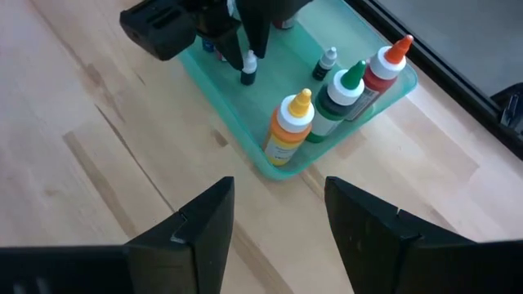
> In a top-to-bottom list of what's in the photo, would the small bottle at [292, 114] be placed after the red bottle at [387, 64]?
yes
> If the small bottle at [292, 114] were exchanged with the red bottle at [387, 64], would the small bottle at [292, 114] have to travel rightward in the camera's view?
yes
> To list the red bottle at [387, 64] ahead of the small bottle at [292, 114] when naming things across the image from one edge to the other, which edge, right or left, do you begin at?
right
